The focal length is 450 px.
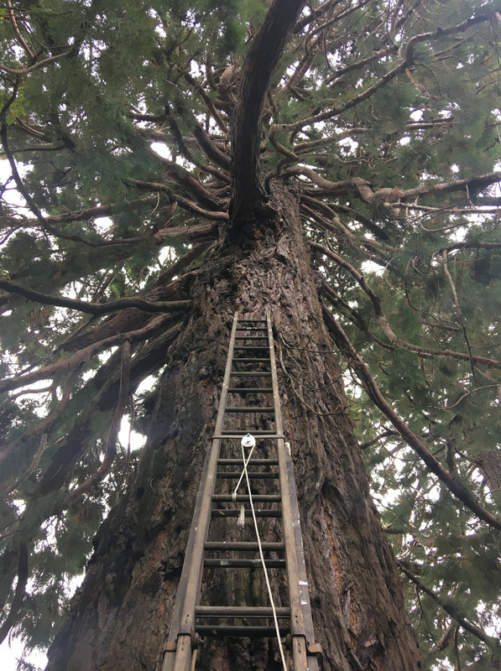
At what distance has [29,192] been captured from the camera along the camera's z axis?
12.9 ft

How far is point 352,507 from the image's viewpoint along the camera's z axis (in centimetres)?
183

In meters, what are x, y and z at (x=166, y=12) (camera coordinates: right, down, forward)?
(-0.59, -2.26, 3.13)

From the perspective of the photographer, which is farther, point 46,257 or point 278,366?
point 46,257

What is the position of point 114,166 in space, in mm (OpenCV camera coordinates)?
(-924, -1149, 3037)

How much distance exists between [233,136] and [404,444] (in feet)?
15.8

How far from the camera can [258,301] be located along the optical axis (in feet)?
9.17

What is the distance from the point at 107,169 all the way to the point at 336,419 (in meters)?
2.23

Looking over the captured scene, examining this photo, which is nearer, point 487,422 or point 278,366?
point 278,366

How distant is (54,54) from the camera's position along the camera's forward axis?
2789 millimetres

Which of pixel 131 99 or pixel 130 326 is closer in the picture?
pixel 131 99

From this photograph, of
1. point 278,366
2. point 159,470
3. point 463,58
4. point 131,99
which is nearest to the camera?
point 159,470

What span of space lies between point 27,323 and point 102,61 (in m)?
2.52

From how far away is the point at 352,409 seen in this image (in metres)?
5.54

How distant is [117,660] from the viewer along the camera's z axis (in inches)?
50.5

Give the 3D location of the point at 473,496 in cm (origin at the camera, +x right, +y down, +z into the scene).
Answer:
(171, 123, 343)

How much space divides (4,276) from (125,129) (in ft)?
4.87

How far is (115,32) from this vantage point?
272 cm

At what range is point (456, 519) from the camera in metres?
3.93

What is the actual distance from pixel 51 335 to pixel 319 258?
3.30 meters

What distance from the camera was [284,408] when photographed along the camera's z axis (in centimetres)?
208

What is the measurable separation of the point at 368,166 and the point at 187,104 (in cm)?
193

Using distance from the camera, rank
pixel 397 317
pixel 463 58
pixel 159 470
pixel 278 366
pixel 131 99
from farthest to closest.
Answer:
1. pixel 397 317
2. pixel 463 58
3. pixel 131 99
4. pixel 278 366
5. pixel 159 470
